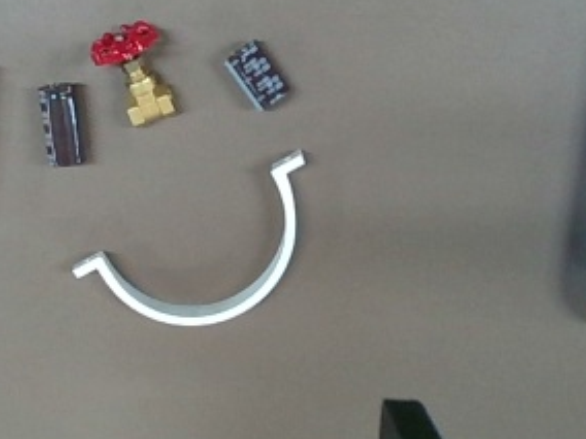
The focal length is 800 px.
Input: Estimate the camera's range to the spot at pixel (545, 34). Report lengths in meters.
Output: I'd say 0.618m.
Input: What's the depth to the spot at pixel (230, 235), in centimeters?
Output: Looks like 64.0cm.
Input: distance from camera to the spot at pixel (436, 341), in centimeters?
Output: 67.4cm, roughly.
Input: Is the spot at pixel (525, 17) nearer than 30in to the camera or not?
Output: yes
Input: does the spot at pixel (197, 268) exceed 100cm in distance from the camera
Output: no
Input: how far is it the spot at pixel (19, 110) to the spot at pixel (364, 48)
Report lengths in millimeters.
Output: Roughly 271mm.
